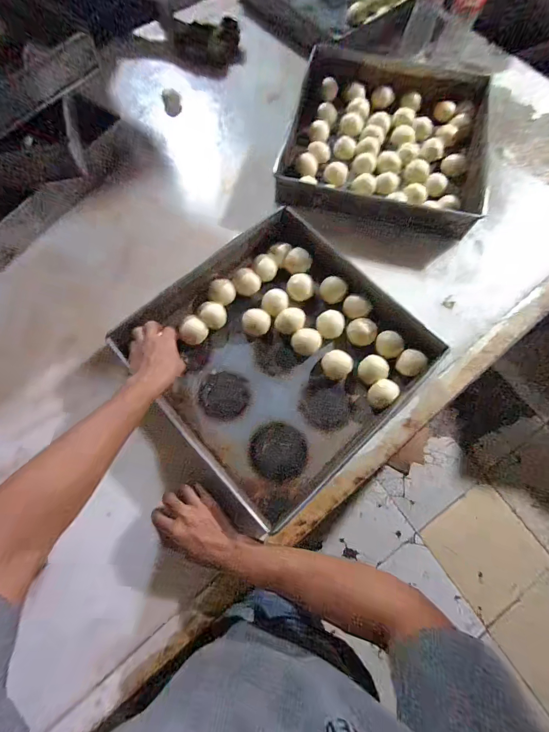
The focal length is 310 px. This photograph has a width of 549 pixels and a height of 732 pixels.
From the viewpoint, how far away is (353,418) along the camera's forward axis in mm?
534

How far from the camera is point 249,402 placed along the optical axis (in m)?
0.543

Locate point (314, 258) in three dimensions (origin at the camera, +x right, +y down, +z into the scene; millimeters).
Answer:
(78, -208, 601)

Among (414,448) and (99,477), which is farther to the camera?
(414,448)

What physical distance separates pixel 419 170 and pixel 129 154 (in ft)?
2.067

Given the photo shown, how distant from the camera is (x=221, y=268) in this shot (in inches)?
23.47

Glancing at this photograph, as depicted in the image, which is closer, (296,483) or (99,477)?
(99,477)

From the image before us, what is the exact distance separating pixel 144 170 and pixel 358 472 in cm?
77.2

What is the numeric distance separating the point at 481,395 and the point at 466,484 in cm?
39.7

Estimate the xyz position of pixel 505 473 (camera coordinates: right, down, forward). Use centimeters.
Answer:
(101.4, 47.0, 136.0)

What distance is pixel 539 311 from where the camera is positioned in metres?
0.609

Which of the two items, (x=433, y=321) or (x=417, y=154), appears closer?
(x=433, y=321)

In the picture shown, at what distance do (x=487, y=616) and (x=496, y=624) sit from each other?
3.7cm

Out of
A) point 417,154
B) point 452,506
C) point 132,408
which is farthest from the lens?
point 452,506

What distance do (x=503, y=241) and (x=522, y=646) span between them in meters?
1.525

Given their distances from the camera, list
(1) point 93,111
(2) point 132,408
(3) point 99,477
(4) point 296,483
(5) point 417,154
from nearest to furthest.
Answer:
1. (3) point 99,477
2. (2) point 132,408
3. (4) point 296,483
4. (1) point 93,111
5. (5) point 417,154

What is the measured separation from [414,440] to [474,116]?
44.50 inches

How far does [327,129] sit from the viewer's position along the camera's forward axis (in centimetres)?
70.0

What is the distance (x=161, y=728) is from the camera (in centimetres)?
29.4

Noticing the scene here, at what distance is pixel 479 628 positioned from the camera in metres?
1.165

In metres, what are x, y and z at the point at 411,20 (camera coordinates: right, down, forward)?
(0.336, -0.850, 0.764)

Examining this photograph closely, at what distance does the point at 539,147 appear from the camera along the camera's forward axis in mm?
733

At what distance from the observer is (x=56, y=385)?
1.765 feet
